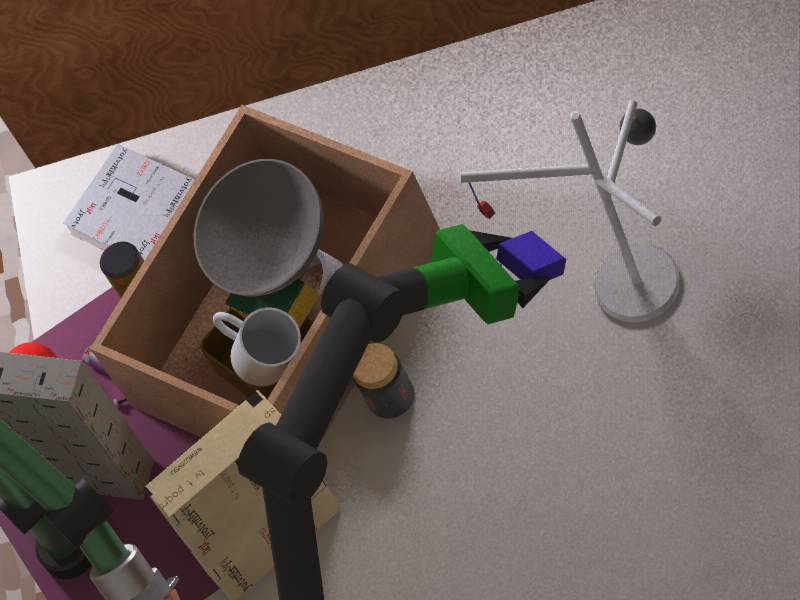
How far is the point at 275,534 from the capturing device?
11.690 feet

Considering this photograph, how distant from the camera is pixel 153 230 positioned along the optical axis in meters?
4.269

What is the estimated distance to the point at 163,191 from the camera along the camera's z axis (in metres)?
4.294

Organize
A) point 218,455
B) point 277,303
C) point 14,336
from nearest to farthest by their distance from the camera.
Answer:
point 218,455
point 277,303
point 14,336

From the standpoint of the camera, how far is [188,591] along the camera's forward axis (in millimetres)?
4046

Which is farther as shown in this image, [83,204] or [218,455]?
[83,204]

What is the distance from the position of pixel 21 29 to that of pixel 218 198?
0.431m

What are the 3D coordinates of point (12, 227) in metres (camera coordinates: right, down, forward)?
(-0.620, -0.116, 5.174)

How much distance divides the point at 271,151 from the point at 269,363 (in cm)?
32.6

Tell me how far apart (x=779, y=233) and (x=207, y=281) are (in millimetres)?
746

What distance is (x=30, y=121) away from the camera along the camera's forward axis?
14.861 ft

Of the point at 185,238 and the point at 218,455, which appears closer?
the point at 218,455

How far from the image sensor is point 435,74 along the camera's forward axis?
431.5 centimetres

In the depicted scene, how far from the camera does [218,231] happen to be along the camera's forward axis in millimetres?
4114

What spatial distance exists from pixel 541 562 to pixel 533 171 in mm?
492

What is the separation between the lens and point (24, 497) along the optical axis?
392.3 centimetres

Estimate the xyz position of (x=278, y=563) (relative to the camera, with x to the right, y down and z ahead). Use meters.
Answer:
(-0.135, 0.294, 3.606)
